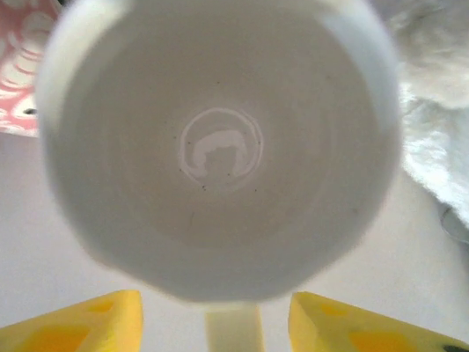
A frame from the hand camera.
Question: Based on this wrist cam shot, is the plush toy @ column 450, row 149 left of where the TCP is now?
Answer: no

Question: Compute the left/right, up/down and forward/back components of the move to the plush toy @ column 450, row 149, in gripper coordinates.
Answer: right by 9 cm, up by 2 cm and forward by 6 cm

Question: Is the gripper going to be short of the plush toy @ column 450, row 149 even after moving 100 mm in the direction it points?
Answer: no

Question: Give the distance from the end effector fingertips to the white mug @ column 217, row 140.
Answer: approximately 7 cm

